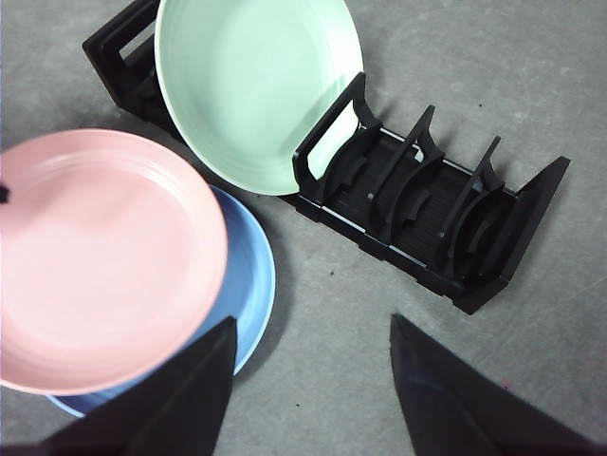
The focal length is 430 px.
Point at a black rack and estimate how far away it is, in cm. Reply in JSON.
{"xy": [434, 218], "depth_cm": 38.2}
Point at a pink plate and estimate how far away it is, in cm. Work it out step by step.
Pixel: (115, 246)
Opposite edges: (113, 131), (113, 386)
Size in the image = 386 - 131 = 255 px
Actual size: about 18.3 cm
Distance from the camera = focal length * actual size / size in the image = 430 * 18.3 / 255 = 30.9 cm
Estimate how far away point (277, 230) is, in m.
0.386
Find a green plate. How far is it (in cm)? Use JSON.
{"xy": [251, 70], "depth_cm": 36.1}
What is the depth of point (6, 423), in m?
0.317
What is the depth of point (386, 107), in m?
0.446
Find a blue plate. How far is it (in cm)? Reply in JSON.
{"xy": [245, 298], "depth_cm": 35.1}
